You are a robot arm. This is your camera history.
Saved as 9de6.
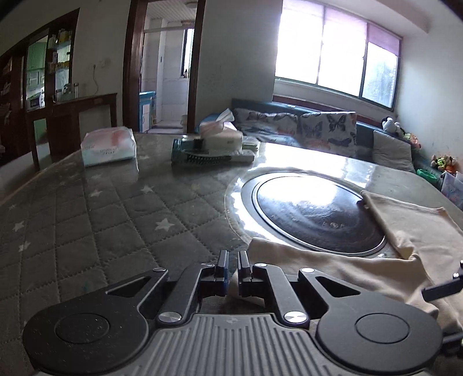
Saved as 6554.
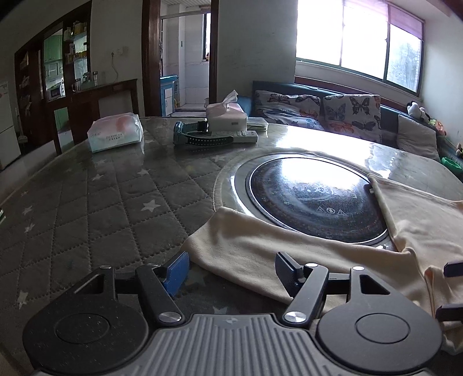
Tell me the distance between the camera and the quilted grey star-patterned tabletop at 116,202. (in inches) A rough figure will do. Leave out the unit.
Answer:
10
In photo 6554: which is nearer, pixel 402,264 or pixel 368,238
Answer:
pixel 402,264
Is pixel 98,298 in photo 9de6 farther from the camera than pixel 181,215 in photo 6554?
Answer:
No.
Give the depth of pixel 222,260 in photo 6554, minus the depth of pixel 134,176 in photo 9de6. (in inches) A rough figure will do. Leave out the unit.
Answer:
-7
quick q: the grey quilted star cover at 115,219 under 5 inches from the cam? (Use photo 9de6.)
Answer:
No.
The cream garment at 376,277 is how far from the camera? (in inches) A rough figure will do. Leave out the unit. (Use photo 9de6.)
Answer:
7
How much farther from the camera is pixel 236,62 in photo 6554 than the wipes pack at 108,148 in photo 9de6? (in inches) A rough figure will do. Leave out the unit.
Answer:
55
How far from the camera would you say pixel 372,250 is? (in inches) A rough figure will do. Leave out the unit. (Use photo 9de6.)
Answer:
10
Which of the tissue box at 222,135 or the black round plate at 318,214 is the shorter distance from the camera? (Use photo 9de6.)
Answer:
black round plate
